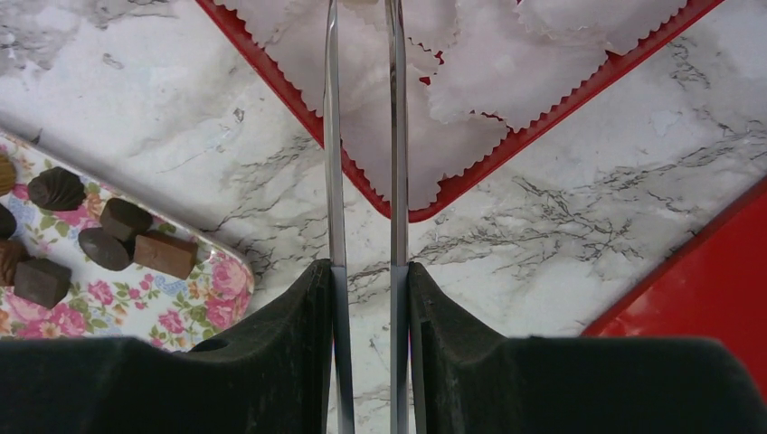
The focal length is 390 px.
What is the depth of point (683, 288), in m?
0.246
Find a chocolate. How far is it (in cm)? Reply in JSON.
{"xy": [57, 189], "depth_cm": 24.1}
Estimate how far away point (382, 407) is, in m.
0.303
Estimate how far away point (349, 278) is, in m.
0.266
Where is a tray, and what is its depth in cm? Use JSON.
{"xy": [134, 302], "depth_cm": 28.1}
